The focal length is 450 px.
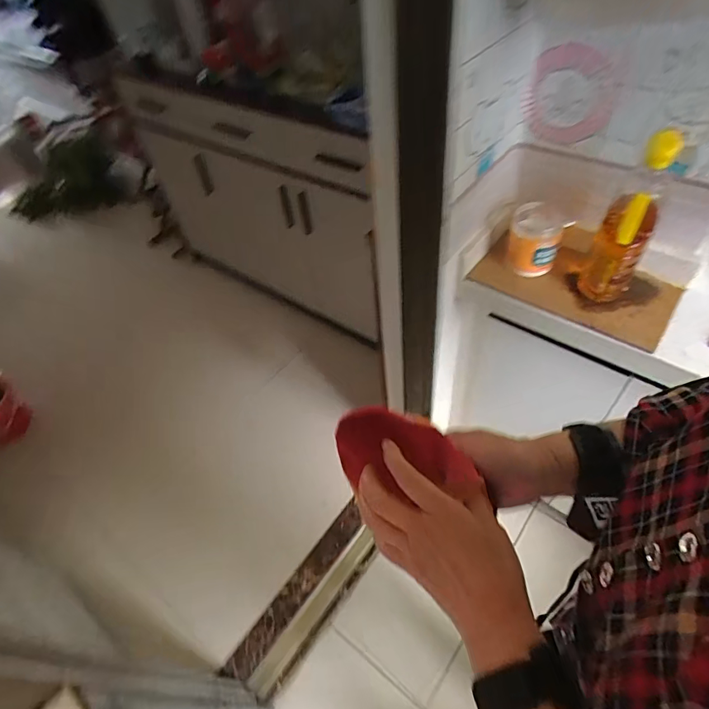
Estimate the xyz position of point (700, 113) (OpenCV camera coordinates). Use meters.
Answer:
(0.464, -0.323, 0.598)

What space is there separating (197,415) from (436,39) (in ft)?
5.652

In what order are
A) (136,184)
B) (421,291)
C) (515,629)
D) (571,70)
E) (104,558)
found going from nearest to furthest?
(515,629) → (571,70) → (421,291) → (104,558) → (136,184)

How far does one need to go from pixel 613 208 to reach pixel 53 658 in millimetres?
926

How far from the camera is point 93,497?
1.852m

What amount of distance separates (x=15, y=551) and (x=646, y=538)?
1.512 metres

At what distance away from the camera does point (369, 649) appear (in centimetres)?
112.4

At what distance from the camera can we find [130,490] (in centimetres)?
189.0

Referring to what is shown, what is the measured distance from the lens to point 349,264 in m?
1.606

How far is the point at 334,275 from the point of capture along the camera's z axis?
166.1 centimetres

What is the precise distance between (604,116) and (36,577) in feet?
5.456

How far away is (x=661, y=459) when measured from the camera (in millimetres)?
303

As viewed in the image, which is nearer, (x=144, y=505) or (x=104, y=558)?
(x=104, y=558)

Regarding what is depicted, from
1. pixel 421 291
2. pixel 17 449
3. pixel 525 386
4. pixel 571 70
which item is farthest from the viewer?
pixel 17 449

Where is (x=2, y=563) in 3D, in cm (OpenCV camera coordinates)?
(-92.8, 55.1, 117.5)

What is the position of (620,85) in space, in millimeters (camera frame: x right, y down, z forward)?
(377, -382, 632)

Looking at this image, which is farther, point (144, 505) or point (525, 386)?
point (144, 505)

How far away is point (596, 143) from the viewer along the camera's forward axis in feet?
2.301

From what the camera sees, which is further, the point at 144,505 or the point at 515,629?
the point at 144,505

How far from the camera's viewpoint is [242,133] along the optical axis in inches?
51.65

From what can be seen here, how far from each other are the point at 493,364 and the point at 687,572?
78.2cm

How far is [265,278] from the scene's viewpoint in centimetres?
170.5

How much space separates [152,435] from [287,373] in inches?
26.00
